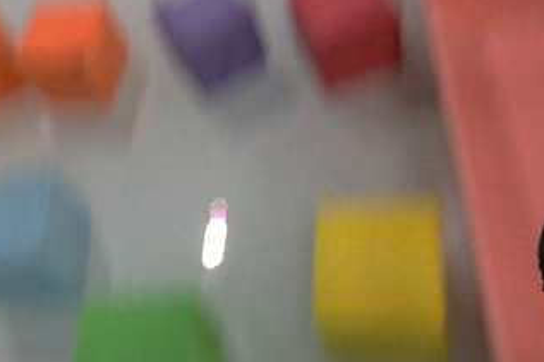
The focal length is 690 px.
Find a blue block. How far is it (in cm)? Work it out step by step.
Location: (30, 215)
Endpoints: (25, 169), (35, 299)
Size in pixels = √((35 - 25)² + (299 - 169)²) = 130 px
Physical size ≈ 7.8 cm
Depth = focal length · physical size / size in pixels = 690 · 7.8 / 130 = 41.4 cm
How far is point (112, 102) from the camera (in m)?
0.532
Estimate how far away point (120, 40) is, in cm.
54.1
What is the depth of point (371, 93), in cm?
46.7
